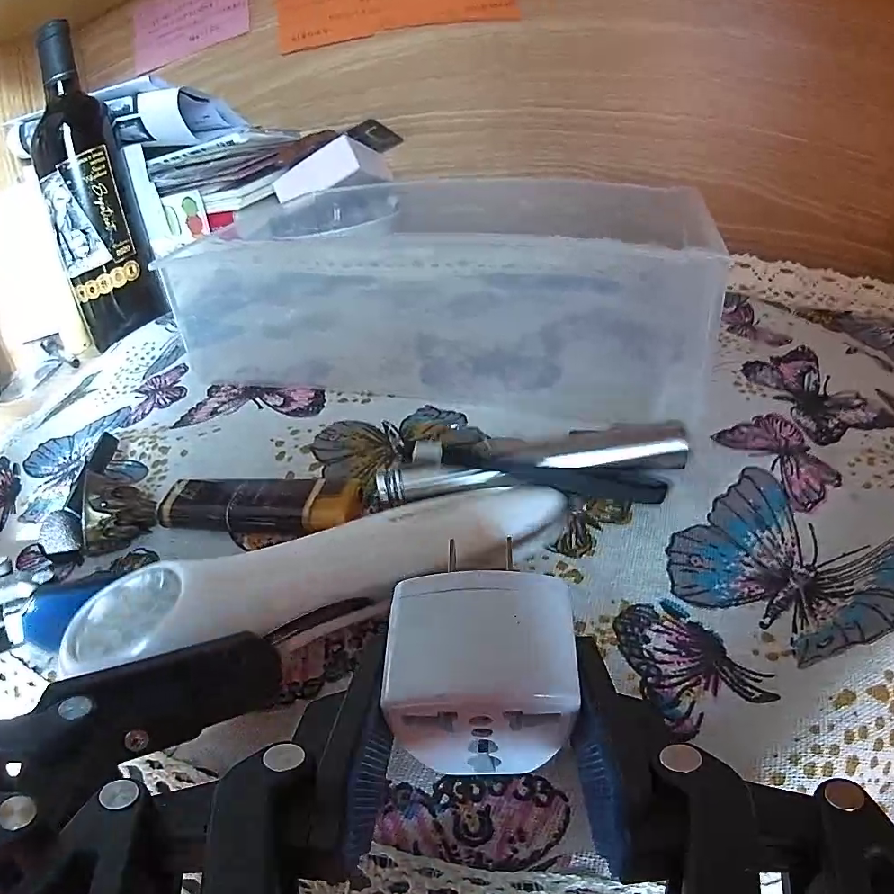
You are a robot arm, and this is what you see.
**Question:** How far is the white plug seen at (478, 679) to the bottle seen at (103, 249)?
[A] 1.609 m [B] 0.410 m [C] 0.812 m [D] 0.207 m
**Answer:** B

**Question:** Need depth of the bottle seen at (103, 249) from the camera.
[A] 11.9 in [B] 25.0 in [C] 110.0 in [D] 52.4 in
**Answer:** A

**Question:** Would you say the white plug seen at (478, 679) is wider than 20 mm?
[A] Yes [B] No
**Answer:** A

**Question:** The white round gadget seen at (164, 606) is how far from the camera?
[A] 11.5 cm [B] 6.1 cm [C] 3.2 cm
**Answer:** A

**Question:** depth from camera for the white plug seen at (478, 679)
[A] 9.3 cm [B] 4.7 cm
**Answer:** A

